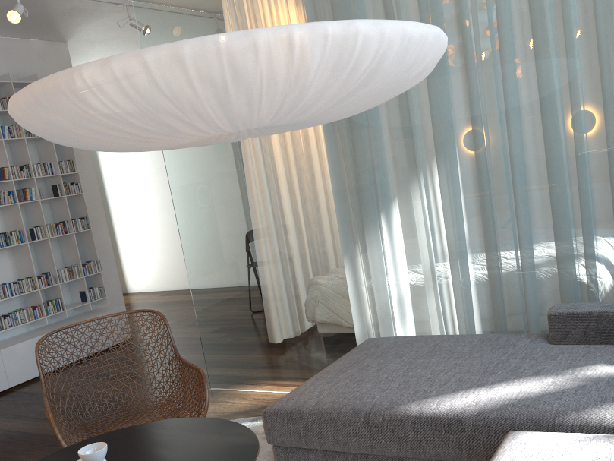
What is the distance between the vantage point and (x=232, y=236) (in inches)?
157

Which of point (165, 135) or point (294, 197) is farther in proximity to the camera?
point (294, 197)

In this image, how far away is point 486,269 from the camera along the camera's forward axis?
10.5 ft

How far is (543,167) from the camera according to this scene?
3.00 metres

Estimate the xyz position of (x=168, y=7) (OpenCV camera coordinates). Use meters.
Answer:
(-0.79, -1.27, 3.95)

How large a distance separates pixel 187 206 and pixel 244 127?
2.12 meters

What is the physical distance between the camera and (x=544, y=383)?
2.27m

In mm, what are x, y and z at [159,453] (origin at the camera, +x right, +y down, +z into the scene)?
(-482, 726, 2143)

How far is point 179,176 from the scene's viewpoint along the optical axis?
13.5 ft

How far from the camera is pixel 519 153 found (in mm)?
3049

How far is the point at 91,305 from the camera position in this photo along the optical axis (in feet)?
20.7

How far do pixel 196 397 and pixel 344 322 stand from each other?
0.93m

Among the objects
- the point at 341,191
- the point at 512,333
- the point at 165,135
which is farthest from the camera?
the point at 341,191

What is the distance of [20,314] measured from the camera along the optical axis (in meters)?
5.44

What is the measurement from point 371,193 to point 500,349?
3.65ft

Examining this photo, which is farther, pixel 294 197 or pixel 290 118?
pixel 294 197

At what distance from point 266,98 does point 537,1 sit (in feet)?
5.41

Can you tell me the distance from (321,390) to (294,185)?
1404 millimetres

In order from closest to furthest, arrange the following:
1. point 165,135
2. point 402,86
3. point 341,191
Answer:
point 165,135, point 402,86, point 341,191

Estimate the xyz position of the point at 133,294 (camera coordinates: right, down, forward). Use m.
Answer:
(-2.36, 0.87, 9.13)

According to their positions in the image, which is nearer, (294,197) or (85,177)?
(294,197)

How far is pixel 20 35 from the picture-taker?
19.3 feet

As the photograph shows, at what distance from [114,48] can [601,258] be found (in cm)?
558
